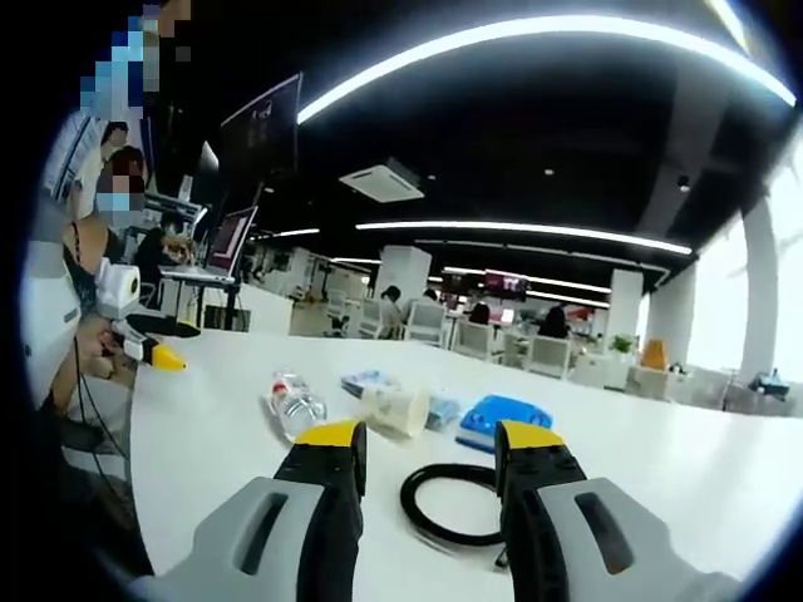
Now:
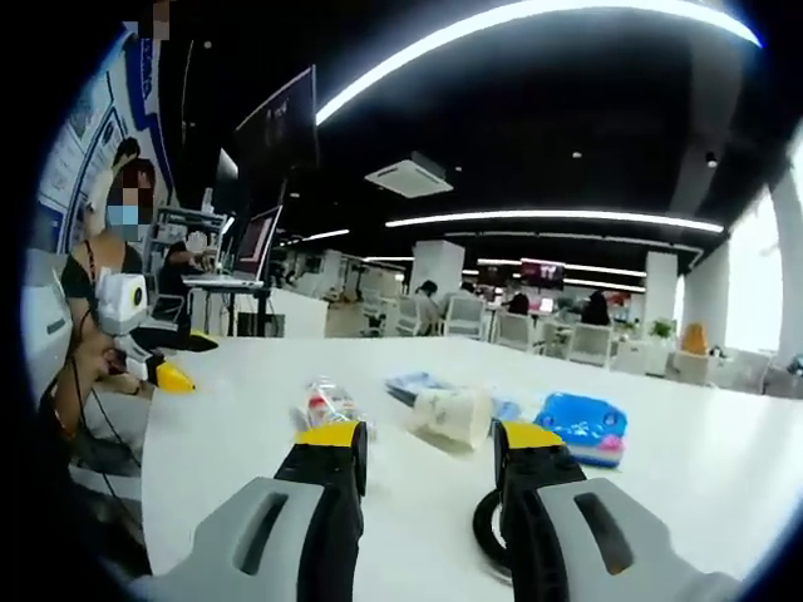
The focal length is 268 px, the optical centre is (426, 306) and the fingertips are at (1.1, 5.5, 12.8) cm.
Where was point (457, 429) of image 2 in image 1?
[398, 420]
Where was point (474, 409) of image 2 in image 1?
[413, 403]
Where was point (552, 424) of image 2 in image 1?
[484, 421]
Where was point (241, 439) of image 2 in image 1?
[217, 419]
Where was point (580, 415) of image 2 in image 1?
[507, 415]
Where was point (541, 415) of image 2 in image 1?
[471, 413]
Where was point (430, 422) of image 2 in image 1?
[375, 412]
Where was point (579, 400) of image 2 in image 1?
[508, 402]
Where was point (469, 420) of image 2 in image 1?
[408, 412]
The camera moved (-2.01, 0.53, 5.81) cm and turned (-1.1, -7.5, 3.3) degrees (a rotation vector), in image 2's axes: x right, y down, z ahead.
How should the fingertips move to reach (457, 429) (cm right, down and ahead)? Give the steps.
Same point in image 1: (398, 420)
Lens distortion: too large to triangulate
Depth by eye ≈ 27.8 cm
Right of the camera ≈ 3.5 cm
Down from the camera ≈ 13.9 cm
From the fingertips = (right, down, depth) − fingertips = (3.5, 13.9, 27.8) − (1.1, 5.5, 12.8) = (2.4, 8.4, 15.0) cm
If I closed now, would that point be between the fingertips? no
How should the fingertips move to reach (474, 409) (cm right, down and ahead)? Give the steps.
Same point in image 1: (413, 403)
Lens distortion: too large to triangulate
Depth by eye ≈ 27.3 cm
Right of the camera ≈ 5.3 cm
Down from the camera ≈ 11.3 cm
From the fingertips = (right, down, depth) − fingertips = (5.3, 11.3, 27.3) − (1.1, 5.5, 12.8) = (4.2, 5.8, 14.5) cm
If I closed now, would that point be between the fingertips? no
